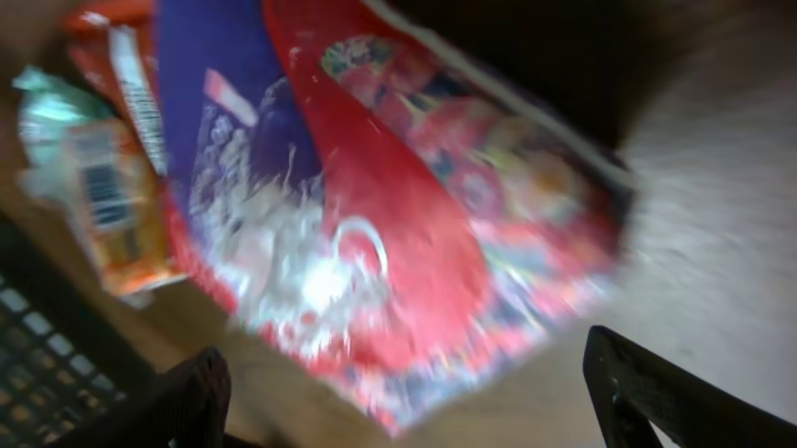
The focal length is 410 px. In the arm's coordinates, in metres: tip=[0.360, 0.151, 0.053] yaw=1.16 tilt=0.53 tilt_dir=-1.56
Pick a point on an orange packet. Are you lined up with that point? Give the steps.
Orange packet: at (112, 179)
Where the gripper would land: (482, 226)
Gap right in the image ≈ -0.147 m
Gap up in the image ≈ -0.001 m
Image right, in the arm's axes = (cos(yaw), sin(yaw)) = (cos(1.16), sin(1.16)) = (0.399, 0.917)
Image up, in the arm's axes = (-sin(yaw), cos(yaw)) = (-0.917, 0.399)
Move = gap right * image right + gap up * image up = -0.147 * (0.399, 0.917) + (-0.001) * (-0.917, 0.399) = (-0.058, -0.135) m
Target = tip + move = (0.360, 0.151) + (-0.058, -0.135) = (0.302, 0.016) m
Length of the move = sqrt((-0.058)^2 + (-0.135)^2) = 0.147 m
Lined up (within 0.02 m)? 0.147 >= 0.02, so no
